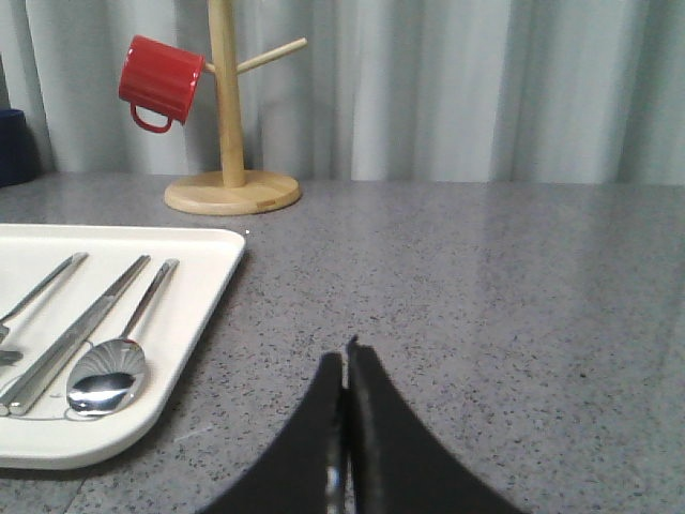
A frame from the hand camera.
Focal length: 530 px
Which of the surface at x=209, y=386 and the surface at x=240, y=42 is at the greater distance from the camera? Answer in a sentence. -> My answer is the surface at x=240, y=42.
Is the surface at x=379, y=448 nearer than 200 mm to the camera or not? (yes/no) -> Yes.
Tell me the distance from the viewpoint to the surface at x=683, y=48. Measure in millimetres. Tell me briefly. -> About 604 mm from the camera.
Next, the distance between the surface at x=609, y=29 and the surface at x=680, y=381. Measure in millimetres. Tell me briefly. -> approx 456 mm
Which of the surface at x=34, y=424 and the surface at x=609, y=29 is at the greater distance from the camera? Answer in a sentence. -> It's the surface at x=609, y=29.
